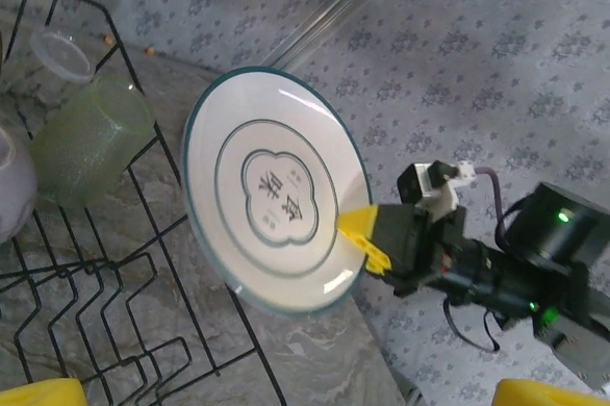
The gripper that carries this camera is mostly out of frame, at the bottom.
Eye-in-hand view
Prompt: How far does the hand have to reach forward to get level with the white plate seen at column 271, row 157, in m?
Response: 0.271 m

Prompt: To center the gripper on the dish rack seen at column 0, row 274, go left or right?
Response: left

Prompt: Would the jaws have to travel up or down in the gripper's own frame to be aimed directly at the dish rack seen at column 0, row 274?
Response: down

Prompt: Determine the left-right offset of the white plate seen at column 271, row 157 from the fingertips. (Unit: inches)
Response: 0.5 in left

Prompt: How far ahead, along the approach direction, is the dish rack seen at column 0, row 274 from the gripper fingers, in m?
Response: 0.230 m

